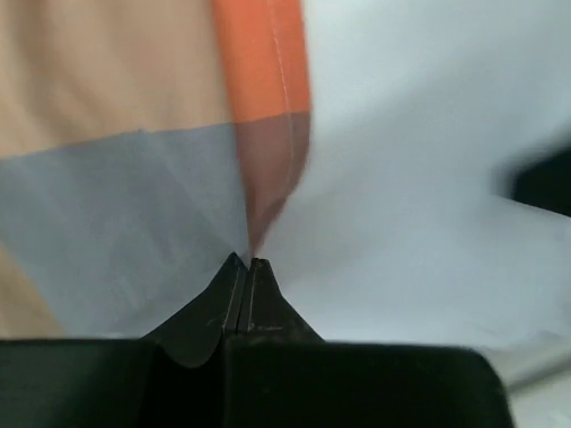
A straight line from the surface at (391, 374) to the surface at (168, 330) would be 6 centimetres long.
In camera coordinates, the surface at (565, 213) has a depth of 19 centimetres.
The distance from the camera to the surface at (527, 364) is 36 centimetres.
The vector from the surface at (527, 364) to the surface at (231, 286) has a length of 34 centimetres.
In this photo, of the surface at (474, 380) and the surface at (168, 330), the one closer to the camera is the surface at (474, 380).
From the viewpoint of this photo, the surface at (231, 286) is 11 centimetres away.
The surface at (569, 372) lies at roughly 36 centimetres from the camera.
